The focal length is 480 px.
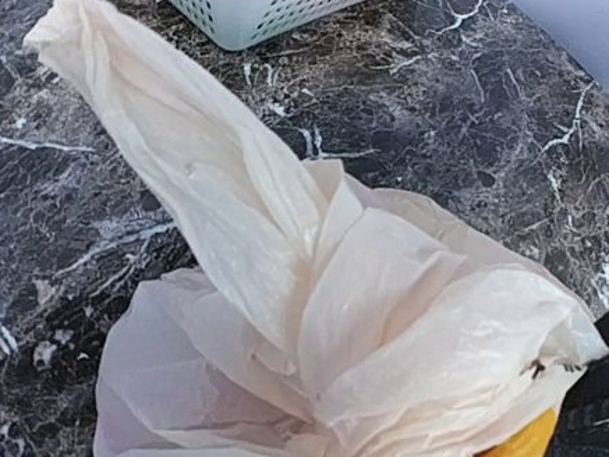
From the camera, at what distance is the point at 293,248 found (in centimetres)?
9.7

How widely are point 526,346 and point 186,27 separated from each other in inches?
14.22

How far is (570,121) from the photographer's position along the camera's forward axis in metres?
0.43

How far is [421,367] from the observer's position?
0.08 meters

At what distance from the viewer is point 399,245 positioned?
0.09 m

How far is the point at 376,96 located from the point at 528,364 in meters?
0.32

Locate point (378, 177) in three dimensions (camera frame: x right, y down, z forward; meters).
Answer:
(0.051, -0.036, 0.330)

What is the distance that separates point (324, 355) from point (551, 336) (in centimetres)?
4.4

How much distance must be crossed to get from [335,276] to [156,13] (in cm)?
35.2

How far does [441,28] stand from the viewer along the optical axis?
44.1cm

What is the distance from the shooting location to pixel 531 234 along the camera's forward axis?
343mm

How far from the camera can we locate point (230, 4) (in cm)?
28.8

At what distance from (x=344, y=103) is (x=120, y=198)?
0.18m

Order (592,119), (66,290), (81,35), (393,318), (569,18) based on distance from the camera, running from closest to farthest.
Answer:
1. (393,318)
2. (81,35)
3. (66,290)
4. (592,119)
5. (569,18)

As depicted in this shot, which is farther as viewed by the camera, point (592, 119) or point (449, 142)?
point (592, 119)

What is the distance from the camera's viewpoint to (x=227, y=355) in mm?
140

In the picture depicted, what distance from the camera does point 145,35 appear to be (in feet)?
0.36

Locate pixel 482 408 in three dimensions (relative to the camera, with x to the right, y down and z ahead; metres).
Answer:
(0.030, 0.030, 0.073)

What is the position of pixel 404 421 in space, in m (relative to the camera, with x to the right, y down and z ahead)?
(0.016, 0.032, 0.073)

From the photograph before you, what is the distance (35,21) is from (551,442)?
1.401 feet

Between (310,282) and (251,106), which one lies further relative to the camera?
(251,106)

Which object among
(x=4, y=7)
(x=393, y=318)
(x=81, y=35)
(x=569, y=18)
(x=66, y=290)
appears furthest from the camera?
(x=569, y=18)
